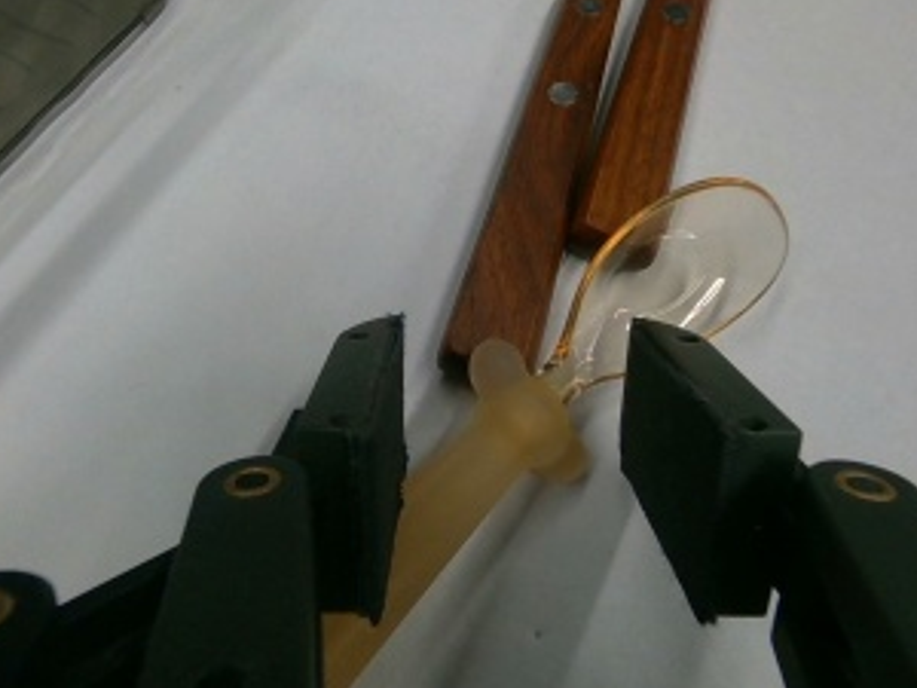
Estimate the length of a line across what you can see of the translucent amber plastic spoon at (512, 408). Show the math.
True size ≈ 2.6 cm
Edge pixels: (471, 366), (578, 475)
Apparent size = √((578 - 471)² + (475 - 366)²) = 153 px
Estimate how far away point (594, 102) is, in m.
0.137
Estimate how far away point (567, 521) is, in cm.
10.9
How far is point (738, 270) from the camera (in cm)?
12.9
